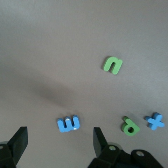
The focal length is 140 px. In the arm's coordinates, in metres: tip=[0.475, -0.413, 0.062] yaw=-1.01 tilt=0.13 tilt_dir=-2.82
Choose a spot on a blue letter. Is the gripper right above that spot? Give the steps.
Blue letter: at (68, 124)
Going straight down, the gripper lands at: (63, 112)
Gap right in the image ≈ 0.007 m
Gap up in the image ≈ -0.020 m
Image right, in the arm's axes = (cos(yaw), sin(yaw)) = (cos(-1.01), sin(-1.01)) = (0.532, -0.847)
Image up, in the arm's axes = (-sin(yaw), cos(yaw)) = (0.847, 0.532)
Move = gap right × image right + gap up × image up = 0.007 × (0.532, -0.847) + (-0.020) × (0.847, 0.532) = (-0.013, -0.017) m
Goal = tip + move = (0.475, -0.413) + (-0.013, -0.017) = (0.462, -0.430) m
Distance to move = √((-0.013)² + (-0.017)²) = 0.021 m
Lined up (within 0.02 m)? 0.021 ≥ 0.02, so no
